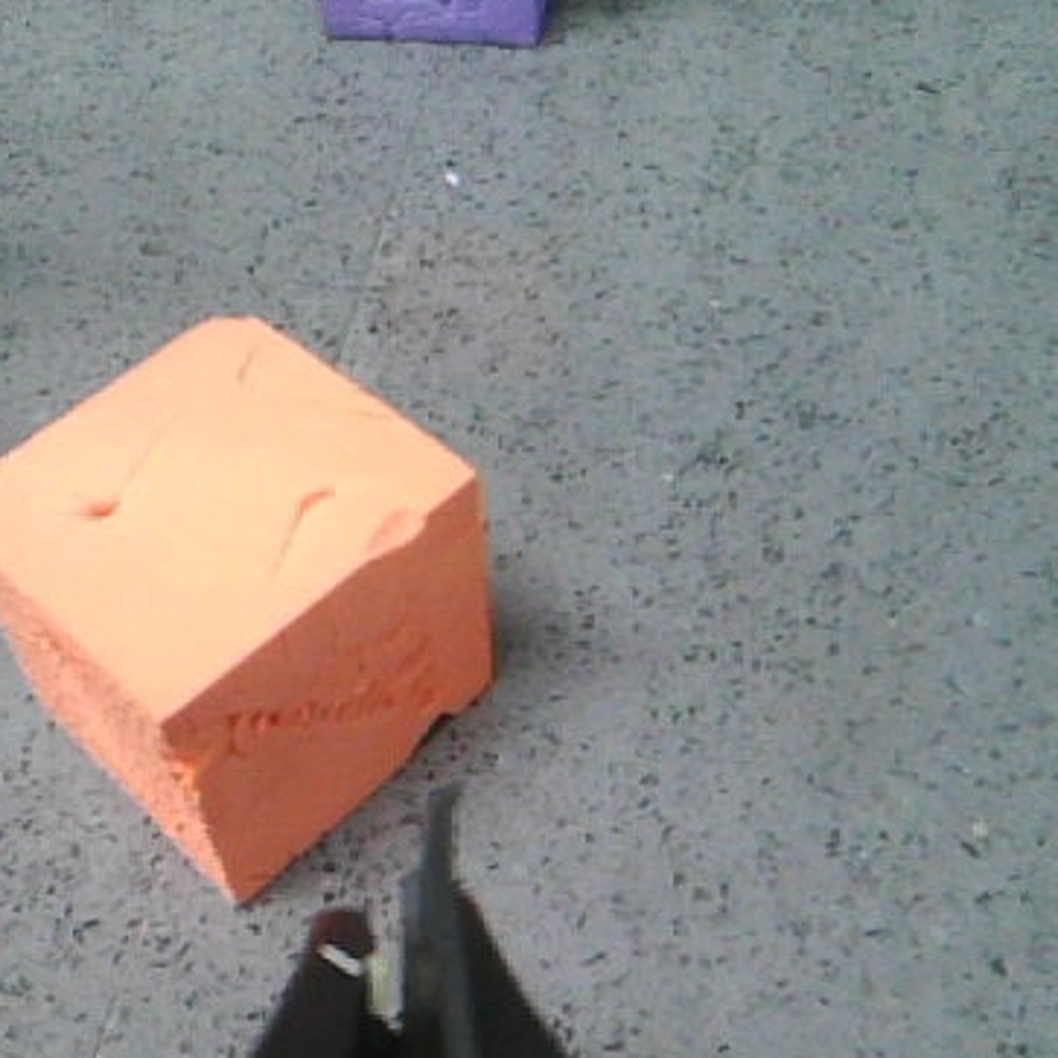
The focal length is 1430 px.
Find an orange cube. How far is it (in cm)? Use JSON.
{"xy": [228, 561], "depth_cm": 21.1}
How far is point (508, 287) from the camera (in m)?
0.33
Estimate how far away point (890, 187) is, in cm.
33.5
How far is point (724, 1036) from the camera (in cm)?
22.2
